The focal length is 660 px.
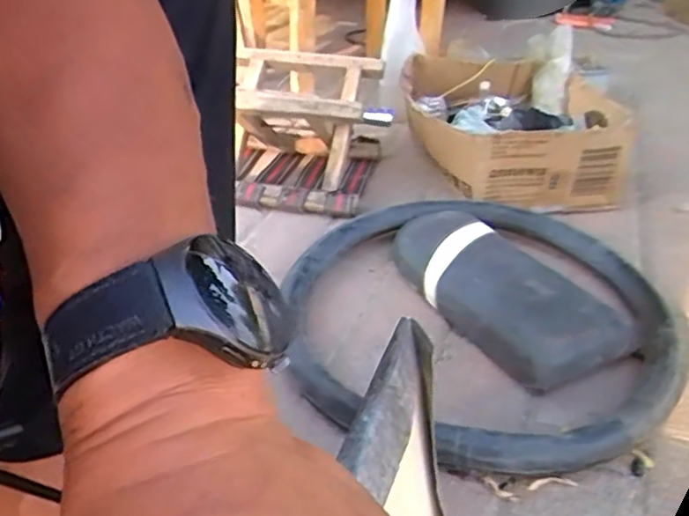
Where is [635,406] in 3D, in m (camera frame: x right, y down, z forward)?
(0.262, 0.134, 0.595)

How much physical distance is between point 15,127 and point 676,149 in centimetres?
109.2

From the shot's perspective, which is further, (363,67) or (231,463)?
(363,67)

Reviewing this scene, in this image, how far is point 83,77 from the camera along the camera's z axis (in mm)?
219

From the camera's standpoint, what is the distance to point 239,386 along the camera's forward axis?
8.01 inches

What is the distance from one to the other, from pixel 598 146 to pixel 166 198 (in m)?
0.80

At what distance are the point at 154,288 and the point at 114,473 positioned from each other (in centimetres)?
5.1

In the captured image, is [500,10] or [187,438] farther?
[500,10]

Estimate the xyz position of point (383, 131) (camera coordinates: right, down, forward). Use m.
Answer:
(0.069, -0.223, 1.165)

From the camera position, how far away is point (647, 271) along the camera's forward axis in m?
0.83

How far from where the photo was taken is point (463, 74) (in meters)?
1.17

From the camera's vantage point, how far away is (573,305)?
69.8 cm

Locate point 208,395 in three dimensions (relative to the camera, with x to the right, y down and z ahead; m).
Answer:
(-0.040, 0.041, 0.195)

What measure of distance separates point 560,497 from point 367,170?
25.19 inches

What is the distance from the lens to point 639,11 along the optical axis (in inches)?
83.93

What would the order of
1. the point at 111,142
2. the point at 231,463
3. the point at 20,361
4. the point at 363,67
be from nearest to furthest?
the point at 231,463 < the point at 111,142 < the point at 20,361 < the point at 363,67

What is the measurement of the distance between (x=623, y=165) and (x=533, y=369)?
432 mm

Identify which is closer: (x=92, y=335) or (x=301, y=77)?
(x=92, y=335)

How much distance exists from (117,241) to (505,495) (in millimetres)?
447

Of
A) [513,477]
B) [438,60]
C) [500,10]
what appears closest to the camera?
[513,477]

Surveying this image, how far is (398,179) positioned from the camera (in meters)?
1.07

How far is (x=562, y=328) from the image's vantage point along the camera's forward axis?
0.66 metres

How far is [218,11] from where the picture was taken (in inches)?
15.28
